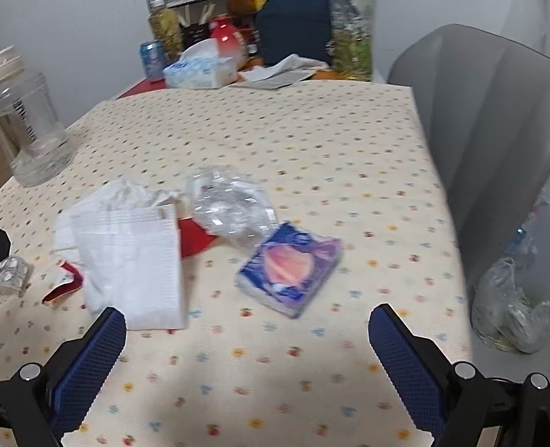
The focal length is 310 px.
Prompt: Is there a grey chair in view? (Y/N)
Response: Y

Prompt: Locate a blue tissue pack and estimate the distance from the camera (centimetres). If something is missing from the image, reply "not visible".
Response: (289, 271), 21.9 centimeters

